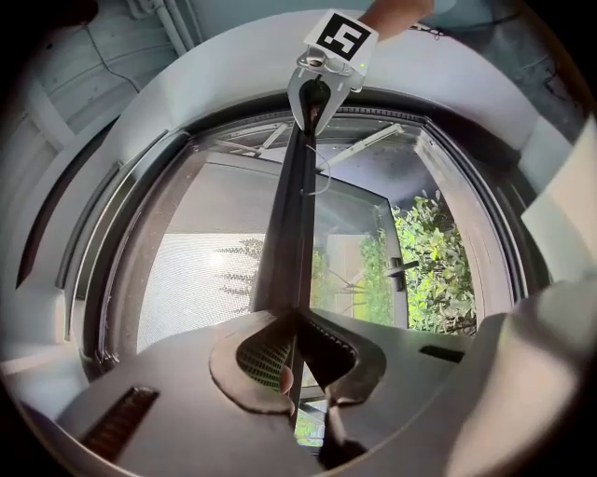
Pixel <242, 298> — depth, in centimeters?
approximately 30.9 cm
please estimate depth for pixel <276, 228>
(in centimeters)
approximately 12.8 cm
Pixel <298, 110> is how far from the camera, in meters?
approximately 0.186 m
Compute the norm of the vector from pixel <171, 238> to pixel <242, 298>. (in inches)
approximately 10.1 in
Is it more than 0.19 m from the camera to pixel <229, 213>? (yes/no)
yes
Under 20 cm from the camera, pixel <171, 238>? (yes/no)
no
